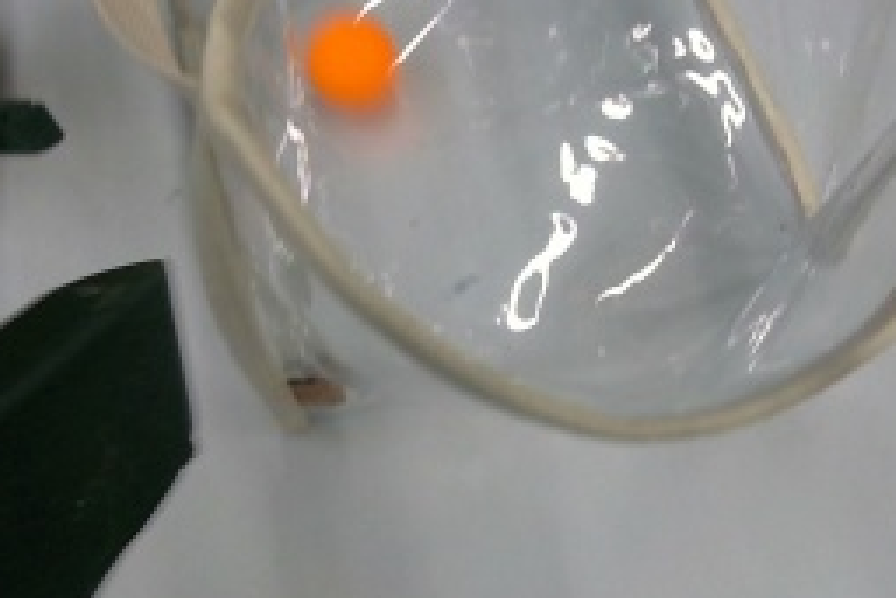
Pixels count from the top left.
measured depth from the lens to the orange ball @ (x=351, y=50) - 34 cm
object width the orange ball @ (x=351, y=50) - 4 cm
